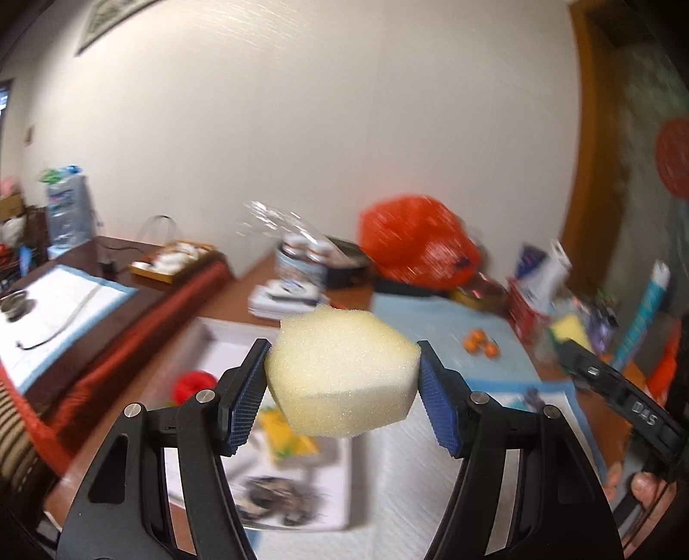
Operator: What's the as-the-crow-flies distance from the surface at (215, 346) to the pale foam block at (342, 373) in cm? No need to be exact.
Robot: 40 cm
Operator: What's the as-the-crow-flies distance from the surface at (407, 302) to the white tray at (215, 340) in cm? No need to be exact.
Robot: 44 cm
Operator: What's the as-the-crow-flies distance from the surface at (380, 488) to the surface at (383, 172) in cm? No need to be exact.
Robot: 80 cm
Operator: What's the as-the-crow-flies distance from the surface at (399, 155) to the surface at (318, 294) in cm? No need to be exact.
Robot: 53 cm
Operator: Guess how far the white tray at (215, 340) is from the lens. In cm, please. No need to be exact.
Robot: 43 cm
